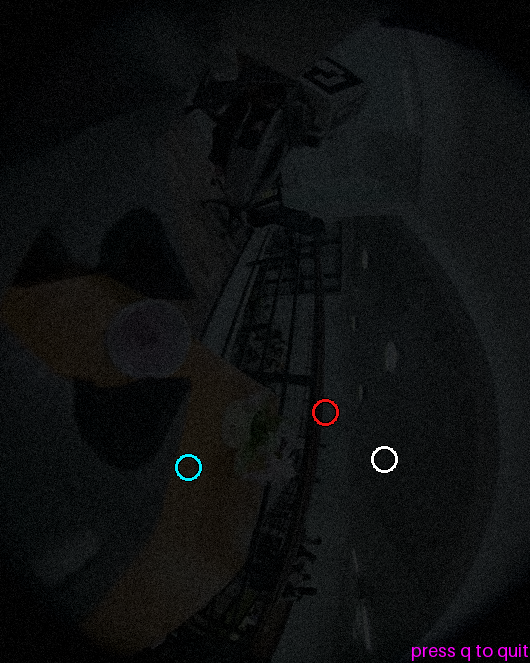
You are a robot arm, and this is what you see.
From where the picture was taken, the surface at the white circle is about 11.0 feet away.
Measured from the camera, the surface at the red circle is 17.0 feet away.
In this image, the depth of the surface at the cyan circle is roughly 0.8 feet.
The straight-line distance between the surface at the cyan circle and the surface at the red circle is 19.7 feet.
